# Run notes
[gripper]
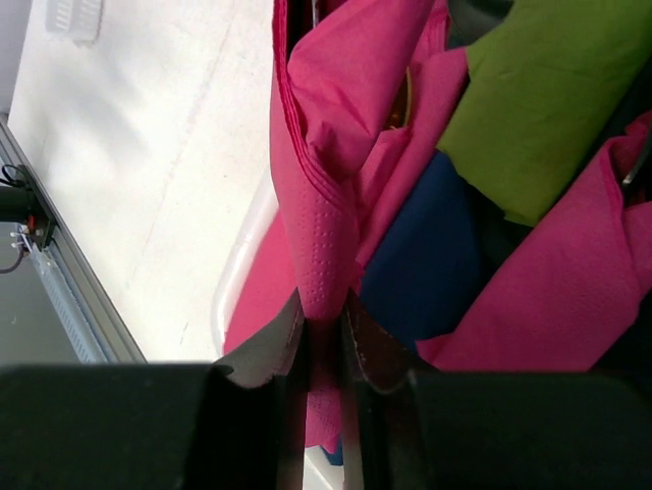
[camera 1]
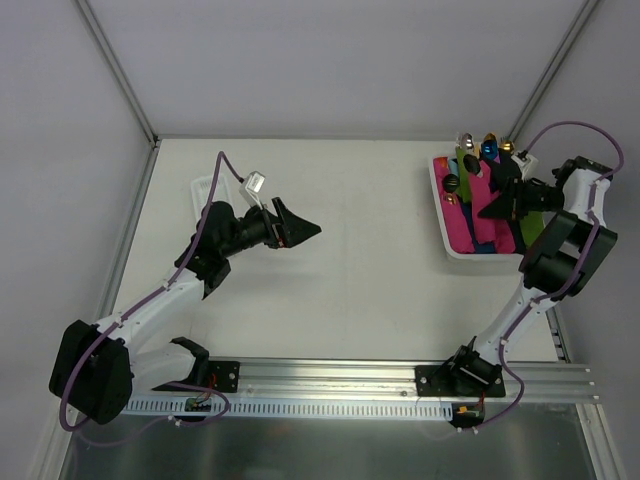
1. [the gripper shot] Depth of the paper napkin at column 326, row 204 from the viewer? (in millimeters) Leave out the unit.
99
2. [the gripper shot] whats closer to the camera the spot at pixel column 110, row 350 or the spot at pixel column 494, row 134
spot at pixel column 494, row 134
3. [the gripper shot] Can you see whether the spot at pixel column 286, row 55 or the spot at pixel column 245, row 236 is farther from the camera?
spot at pixel column 245, row 236
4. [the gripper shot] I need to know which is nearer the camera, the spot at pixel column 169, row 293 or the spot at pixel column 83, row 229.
spot at pixel column 169, row 293
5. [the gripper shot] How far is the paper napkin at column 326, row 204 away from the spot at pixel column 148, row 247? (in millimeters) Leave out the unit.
447
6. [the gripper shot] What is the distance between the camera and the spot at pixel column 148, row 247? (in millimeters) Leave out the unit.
488
